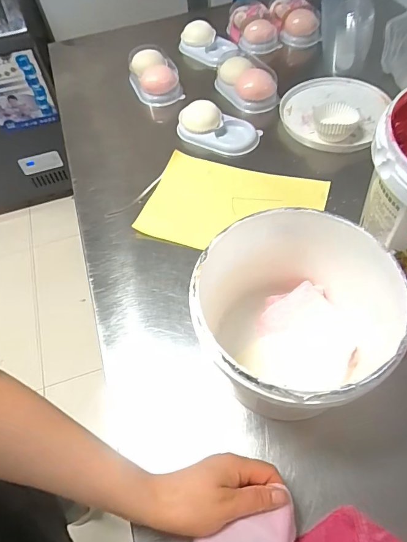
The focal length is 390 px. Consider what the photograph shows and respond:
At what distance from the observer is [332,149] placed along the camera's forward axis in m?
0.612

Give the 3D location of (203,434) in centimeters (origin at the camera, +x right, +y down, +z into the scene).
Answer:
(0.0, 17.9, 42.7)

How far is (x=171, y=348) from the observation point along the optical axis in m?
0.473

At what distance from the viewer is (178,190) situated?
60.0cm

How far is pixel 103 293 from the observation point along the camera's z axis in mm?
511

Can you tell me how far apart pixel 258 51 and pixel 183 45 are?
0.157 meters

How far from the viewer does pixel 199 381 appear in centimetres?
45.6

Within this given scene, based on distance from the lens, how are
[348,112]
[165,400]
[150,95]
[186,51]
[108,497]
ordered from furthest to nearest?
[186,51]
[150,95]
[348,112]
[165,400]
[108,497]

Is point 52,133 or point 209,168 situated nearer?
point 209,168

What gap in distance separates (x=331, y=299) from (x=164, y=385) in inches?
8.60

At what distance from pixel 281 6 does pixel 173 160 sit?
425mm

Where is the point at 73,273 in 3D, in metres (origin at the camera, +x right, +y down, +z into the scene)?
(-0.175, 0.004, 0.524)

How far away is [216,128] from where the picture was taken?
2.148 feet

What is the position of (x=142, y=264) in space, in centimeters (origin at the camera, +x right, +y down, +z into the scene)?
(-8.5, -0.9, 53.9)

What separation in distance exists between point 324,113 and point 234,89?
173 millimetres

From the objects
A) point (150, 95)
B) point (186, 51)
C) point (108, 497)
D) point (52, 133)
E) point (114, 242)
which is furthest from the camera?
point (52, 133)

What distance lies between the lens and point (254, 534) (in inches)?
12.41

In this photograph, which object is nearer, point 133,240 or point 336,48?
point 133,240

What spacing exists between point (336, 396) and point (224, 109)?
0.589m

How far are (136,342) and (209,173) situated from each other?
29.6cm

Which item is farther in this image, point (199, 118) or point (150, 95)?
point (150, 95)

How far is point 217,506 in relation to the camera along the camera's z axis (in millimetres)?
312

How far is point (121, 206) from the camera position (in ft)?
1.934
